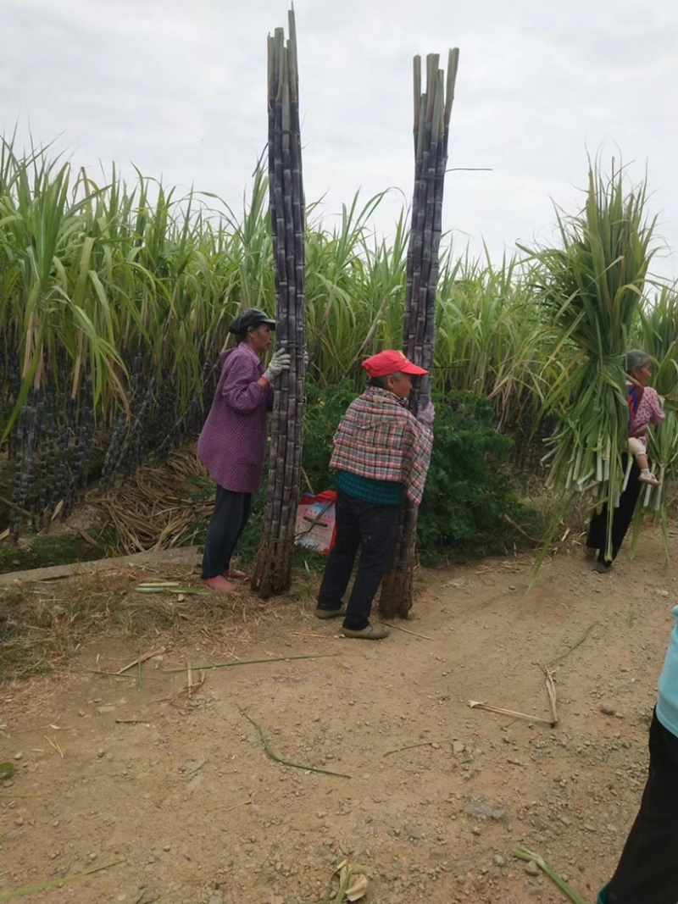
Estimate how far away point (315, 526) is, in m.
4.09
